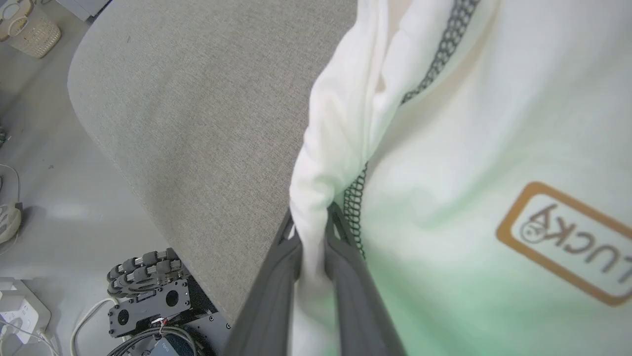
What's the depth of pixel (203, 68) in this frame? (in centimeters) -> The depth is 22.2 centimeters.
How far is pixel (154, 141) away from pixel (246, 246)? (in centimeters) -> Around 14.7 centimeters.
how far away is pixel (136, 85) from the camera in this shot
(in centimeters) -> 26.2 centimeters.
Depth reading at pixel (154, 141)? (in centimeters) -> I'd say 22.8 centimeters.
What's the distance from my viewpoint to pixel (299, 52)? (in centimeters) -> Pixel (299, 52) sits about 18.6 centimeters away.
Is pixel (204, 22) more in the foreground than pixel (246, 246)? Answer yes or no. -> No
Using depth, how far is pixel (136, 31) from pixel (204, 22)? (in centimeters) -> Roughly 12.6 centimeters in a straight line.
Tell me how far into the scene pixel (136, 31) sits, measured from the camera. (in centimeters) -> About 29.8 centimeters from the camera.
